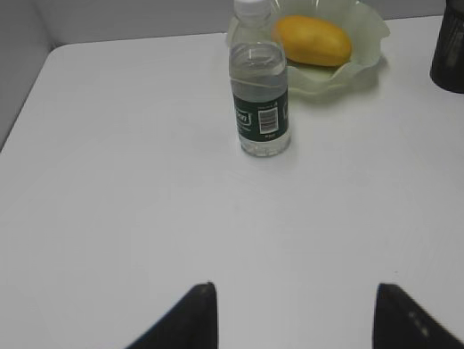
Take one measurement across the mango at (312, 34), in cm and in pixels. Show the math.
True span ≈ 6.2 cm
Edges: (308, 63), (316, 17)
Span in pixels = √((316 − 308)² + (63 − 17)²) = 47 px
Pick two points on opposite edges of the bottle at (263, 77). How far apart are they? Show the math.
True span ≈ 5.6 cm
Edges: (231, 79), (286, 76)
Span in pixels = √((286 − 231)² + (79 − 76)²) = 55 px
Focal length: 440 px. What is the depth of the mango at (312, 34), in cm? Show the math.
Depth = focal length × true span / span in pixels = 440 × 6.2 / 47 = 58.0 cm
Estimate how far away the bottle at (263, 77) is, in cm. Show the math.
Depth = focal length × true span / span in pixels = 440 × 5.6 / 55 = 44.8 cm
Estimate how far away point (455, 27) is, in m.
0.520
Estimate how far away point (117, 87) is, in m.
0.601
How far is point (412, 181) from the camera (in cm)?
47.0
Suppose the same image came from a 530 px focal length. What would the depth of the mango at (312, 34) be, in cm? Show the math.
Depth = focal length × true span / span in pixels = 530 × 6.2 / 47 = 69.9 cm
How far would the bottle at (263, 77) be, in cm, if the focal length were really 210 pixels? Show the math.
Depth = focal length × true span / span in pixels = 210 × 5.6 / 55 = 21.4 cm
